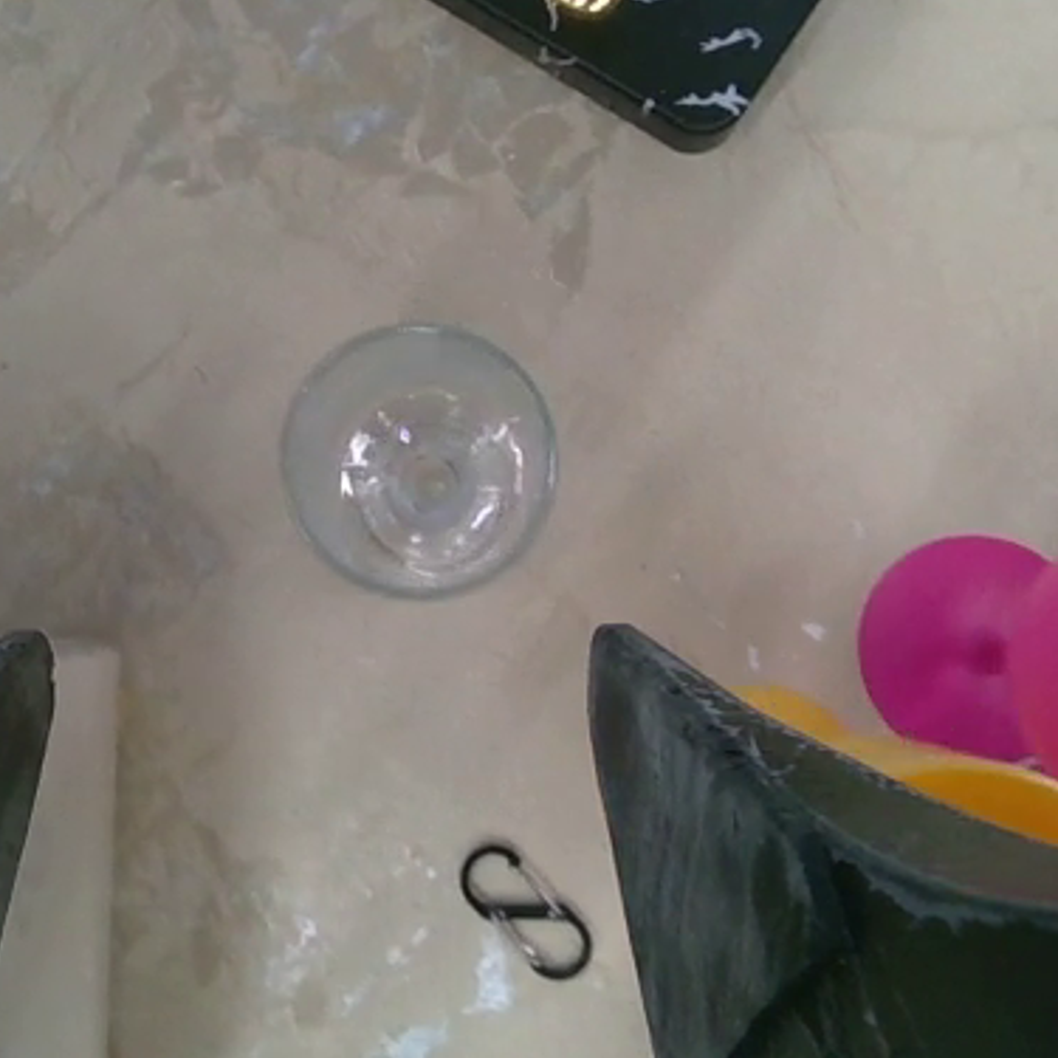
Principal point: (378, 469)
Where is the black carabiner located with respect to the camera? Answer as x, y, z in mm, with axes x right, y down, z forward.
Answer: (56, 145, 360)
